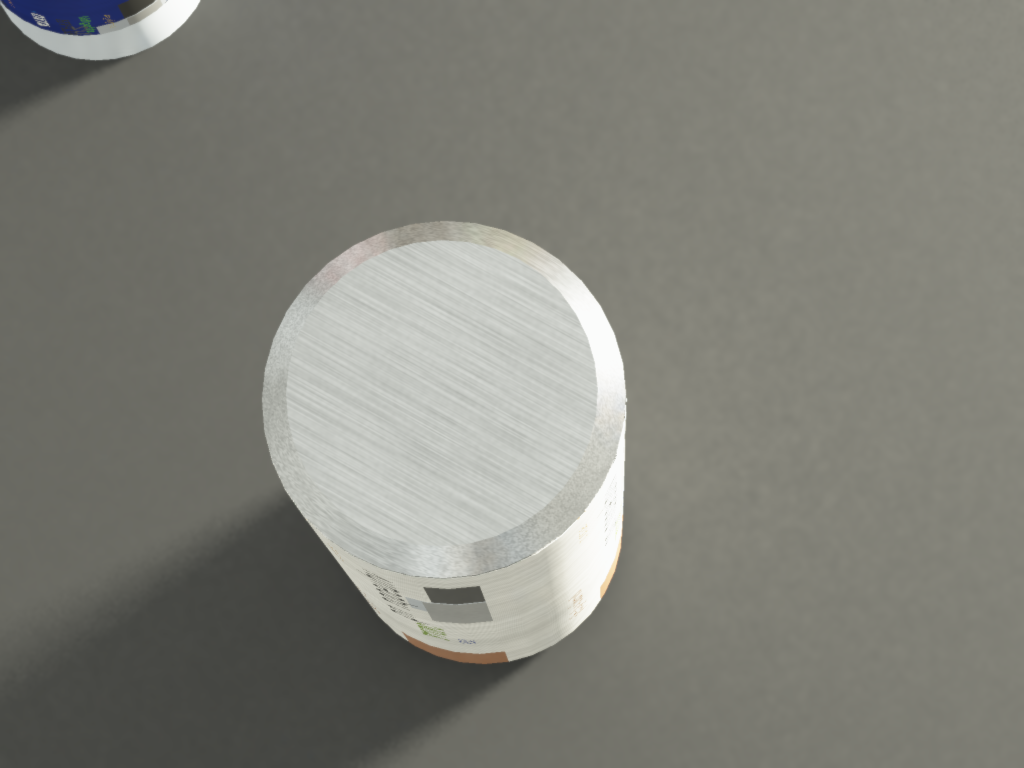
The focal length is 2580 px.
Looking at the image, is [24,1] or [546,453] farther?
[24,1]

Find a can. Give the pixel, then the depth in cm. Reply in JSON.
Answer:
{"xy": [455, 435], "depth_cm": 36.9}

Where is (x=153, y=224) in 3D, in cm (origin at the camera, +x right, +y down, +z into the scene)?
(-7.2, -3.2, 51.7)

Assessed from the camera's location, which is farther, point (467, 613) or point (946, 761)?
point (946, 761)

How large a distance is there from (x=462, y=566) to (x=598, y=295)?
0.495ft

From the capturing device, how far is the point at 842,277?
0.51 meters

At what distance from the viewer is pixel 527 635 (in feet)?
1.50

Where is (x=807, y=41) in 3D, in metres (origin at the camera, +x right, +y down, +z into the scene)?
(0.060, -0.069, 0.520)

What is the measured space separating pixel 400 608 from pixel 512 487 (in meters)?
0.06

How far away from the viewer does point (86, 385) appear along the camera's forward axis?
511 millimetres

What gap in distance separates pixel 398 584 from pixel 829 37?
0.19 metres

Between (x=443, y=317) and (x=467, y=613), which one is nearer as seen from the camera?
(x=443, y=317)

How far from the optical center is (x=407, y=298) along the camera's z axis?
0.37 meters

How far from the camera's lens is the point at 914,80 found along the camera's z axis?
1.698 ft

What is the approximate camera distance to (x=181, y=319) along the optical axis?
0.51 metres

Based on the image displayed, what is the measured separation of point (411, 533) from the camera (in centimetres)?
36.7

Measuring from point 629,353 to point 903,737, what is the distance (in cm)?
9.1

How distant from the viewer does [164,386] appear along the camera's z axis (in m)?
0.51
